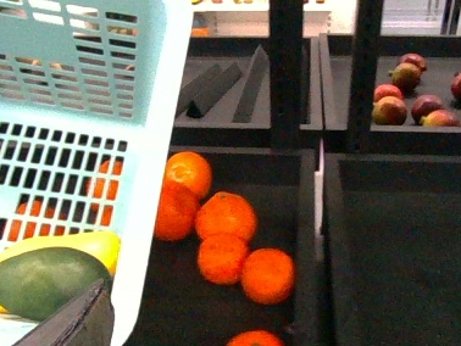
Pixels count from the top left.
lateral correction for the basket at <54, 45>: Left.
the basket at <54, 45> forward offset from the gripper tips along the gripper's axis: 353 mm.
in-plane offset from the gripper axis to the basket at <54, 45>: 191 mm to the left, then 38 mm down.
